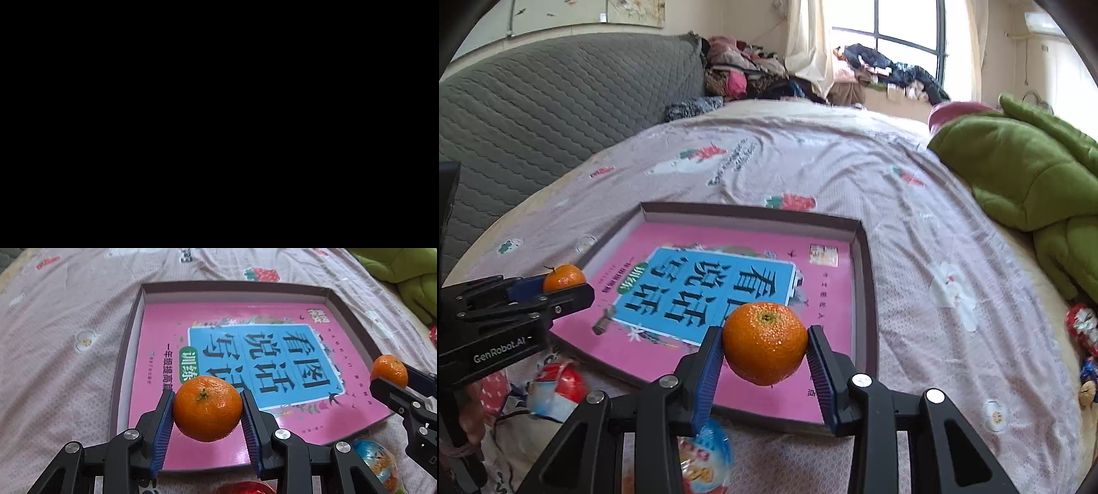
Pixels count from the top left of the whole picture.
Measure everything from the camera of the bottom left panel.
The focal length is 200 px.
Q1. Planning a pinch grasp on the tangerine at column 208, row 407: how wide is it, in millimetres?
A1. 36 millimetres

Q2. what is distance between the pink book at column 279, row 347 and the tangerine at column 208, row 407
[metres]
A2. 0.161 metres

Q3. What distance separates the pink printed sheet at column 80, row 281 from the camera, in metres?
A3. 0.297 metres

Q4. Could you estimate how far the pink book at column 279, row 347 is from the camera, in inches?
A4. 9.1 inches

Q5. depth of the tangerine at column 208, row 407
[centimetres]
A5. 9.5 centimetres

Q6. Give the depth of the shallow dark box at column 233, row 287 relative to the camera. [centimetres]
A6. 27.9 centimetres

